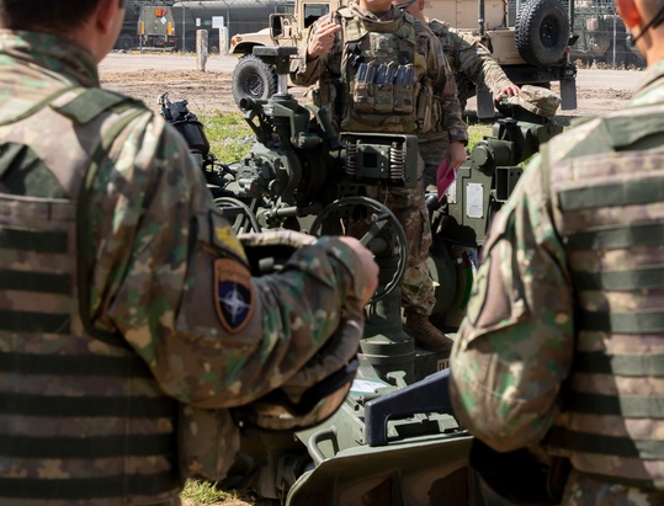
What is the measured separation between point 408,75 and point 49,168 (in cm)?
479

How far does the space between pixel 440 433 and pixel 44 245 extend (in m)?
2.82

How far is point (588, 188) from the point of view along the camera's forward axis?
215 centimetres

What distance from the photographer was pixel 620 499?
220cm

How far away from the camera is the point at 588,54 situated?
3851 cm

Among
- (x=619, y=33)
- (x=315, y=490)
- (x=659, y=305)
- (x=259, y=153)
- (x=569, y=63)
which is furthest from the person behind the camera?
(x=619, y=33)

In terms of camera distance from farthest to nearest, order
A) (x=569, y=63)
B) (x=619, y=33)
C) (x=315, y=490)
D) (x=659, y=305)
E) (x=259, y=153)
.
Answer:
(x=619, y=33), (x=569, y=63), (x=259, y=153), (x=315, y=490), (x=659, y=305)

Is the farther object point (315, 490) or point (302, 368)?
point (315, 490)

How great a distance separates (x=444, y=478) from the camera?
4.68 meters

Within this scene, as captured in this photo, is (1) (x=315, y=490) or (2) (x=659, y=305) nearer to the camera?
(2) (x=659, y=305)

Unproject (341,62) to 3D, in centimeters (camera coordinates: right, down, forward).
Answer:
(5, -102, 682)

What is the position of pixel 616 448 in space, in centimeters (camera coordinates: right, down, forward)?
(48, 33, 218)

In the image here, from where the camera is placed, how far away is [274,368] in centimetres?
224

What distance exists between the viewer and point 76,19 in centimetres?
228

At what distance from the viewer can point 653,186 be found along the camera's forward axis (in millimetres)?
2127

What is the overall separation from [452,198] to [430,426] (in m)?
2.40

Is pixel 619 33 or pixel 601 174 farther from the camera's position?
pixel 619 33

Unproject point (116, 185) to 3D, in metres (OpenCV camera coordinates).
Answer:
(-0.35, -0.11, 2.11)

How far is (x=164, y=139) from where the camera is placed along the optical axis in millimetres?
2163

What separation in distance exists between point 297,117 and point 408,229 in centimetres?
86

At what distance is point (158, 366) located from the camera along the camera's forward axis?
2.17 metres

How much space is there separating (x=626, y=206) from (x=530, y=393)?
0.36 meters
